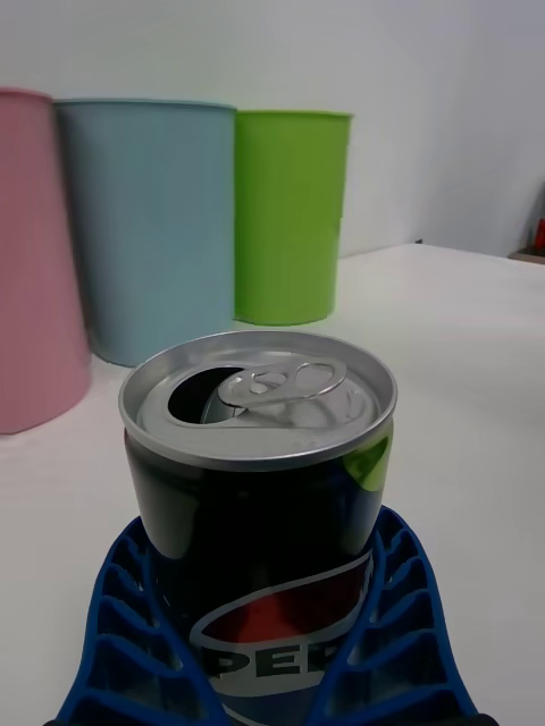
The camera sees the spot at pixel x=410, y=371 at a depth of 42.5 cm.
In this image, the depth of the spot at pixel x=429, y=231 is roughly 101.9 cm.
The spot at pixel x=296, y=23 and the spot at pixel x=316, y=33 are 3.9 cm apart.
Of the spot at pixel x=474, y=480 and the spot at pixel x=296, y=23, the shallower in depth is the spot at pixel x=474, y=480.
